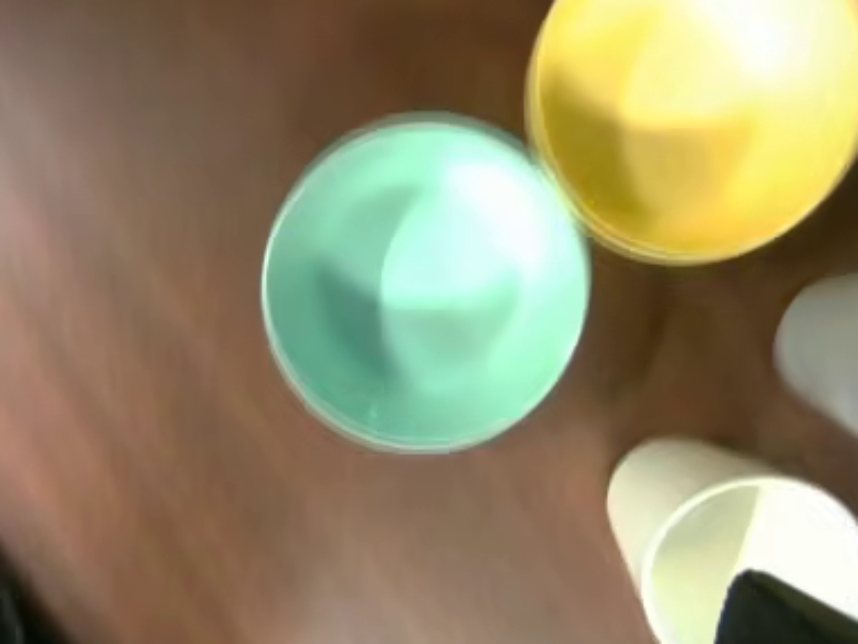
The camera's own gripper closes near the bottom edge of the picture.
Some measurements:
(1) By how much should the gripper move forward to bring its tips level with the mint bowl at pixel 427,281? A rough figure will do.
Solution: The approach-axis offset between the TCP and the mint bowl at pixel 427,281 is 9 inches.
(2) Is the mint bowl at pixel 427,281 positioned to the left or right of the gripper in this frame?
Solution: Relative to my fingers, the mint bowl at pixel 427,281 is on my right.
